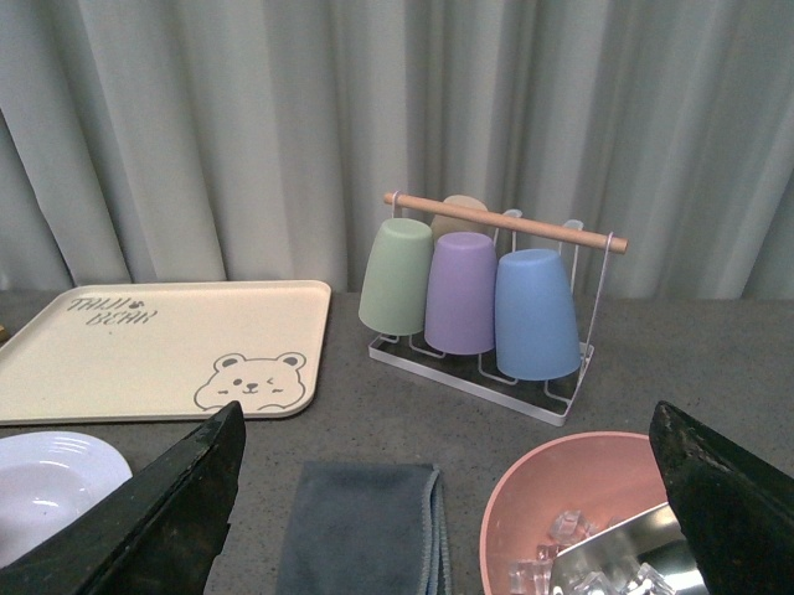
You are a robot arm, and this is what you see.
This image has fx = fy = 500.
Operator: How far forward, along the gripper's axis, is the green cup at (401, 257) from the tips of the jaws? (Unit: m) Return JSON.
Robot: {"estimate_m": 0.366}
